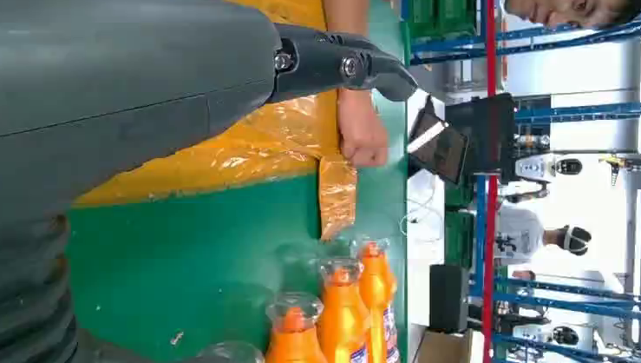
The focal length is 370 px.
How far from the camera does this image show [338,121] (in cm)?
52.8

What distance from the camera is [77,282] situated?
0.229 metres

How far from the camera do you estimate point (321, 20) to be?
0.504 metres

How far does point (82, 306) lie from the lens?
0.762 ft

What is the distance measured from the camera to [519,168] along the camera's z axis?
127.93 inches

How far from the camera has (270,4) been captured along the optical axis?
38.8cm

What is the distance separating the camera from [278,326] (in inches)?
14.84

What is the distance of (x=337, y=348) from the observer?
464 mm
